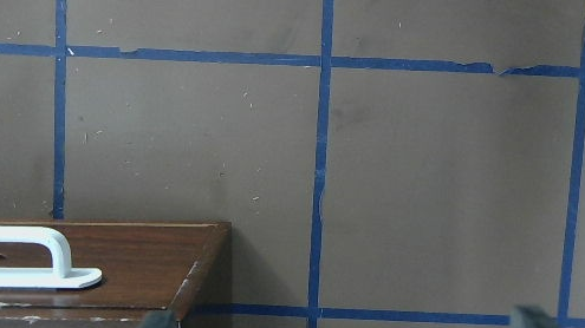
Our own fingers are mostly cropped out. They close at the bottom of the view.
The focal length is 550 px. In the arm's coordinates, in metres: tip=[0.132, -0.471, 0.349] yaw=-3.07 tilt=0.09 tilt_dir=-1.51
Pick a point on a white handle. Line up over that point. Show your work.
White handle: pixel (58, 276)
Spot straight below the gripper: (315, 179)
Gap right in the image ≈ -0.185 m
Gap up in the image ≈ -0.049 m
Image right, in the arm's axes = (cos(yaw), sin(yaw)) = (cos(-3.07), sin(-3.07)) = (-0.997, -0.072)
Image up, in the arm's axes = (-sin(yaw), cos(yaw)) = (0.072, -0.997)
Move = gap right × image right + gap up × image up = -0.185 × (-0.997, -0.072) + (-0.049) × (0.072, -0.997) = (0.181, 0.062) m
Goal = tip + move = (0.132, -0.471) + (0.181, 0.062) = (0.313, -0.409) m
Distance to move = √(0.181² + 0.062²) = 0.191 m
Already lined up (within 0.02 m)? 0.191 ≥ 0.02, so no
